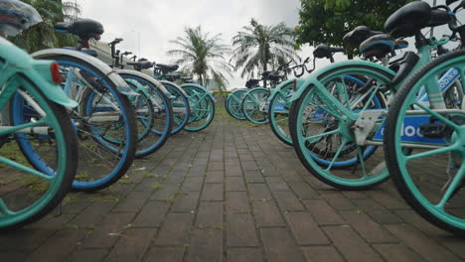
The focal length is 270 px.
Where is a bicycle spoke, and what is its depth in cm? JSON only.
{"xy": [431, 153], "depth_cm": 87.5}
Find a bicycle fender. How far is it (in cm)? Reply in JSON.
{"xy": [91, 62], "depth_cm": 115.5}
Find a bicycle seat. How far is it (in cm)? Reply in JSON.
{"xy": [381, 46], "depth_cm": 125.2}
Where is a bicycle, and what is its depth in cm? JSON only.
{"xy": [94, 108], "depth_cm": 127.0}
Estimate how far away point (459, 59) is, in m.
0.886
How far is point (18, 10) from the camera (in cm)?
105.8
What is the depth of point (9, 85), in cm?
80.6
